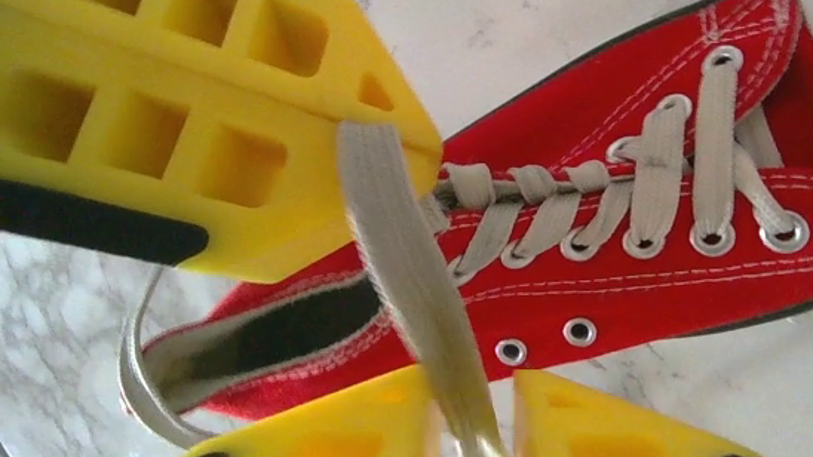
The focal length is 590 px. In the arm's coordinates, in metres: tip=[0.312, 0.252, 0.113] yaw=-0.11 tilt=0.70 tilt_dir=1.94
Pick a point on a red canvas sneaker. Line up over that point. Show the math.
Red canvas sneaker: at (700, 183)
Spot straight below the gripper: (478, 397)
Error right in the picture ≈ 0.035 m
Error up in the picture ≈ 0.041 m
Picture right, in the arm's axes = (cos(yaw), sin(yaw)) = (cos(-0.11), sin(-0.11)) = (0.994, -0.110)
Picture up, in the arm's axes = (-sin(yaw), cos(yaw)) = (0.110, 0.994)
Move = error right × picture right + error up × picture up = 0.035 × (0.994, -0.110) + 0.041 × (0.110, 0.994) = (0.039, 0.037) m
New position = tip + move = (0.312, 0.252) + (0.039, 0.037) = (0.351, 0.289) m
Distance to move = √(0.039² + 0.037²) = 0.054 m
Already lined up (within 0.02 m)? 0.054 ≥ 0.02, so no
